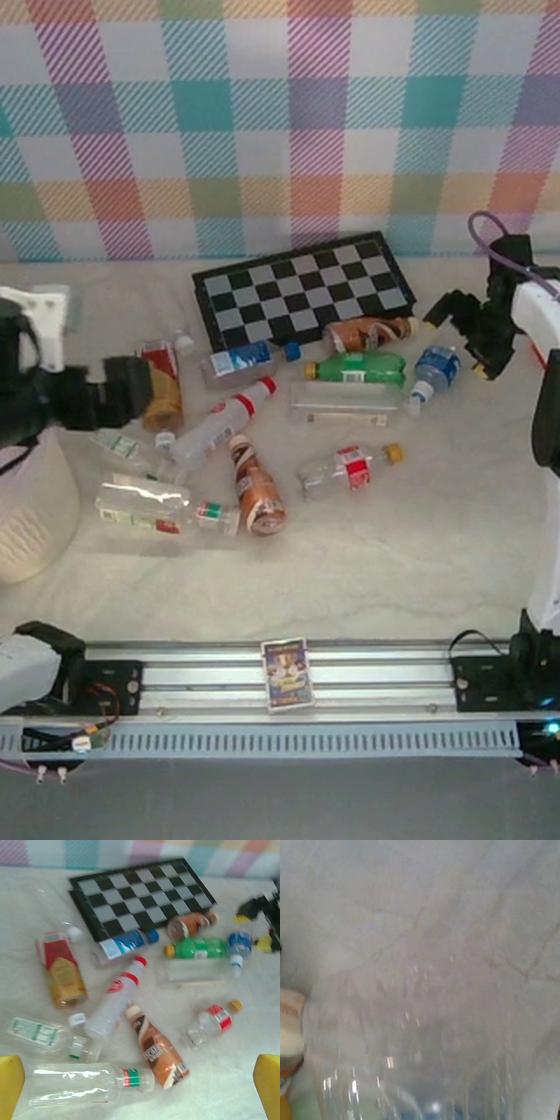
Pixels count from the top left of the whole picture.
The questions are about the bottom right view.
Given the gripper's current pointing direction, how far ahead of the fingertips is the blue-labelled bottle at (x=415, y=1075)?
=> 3.4 centimeters
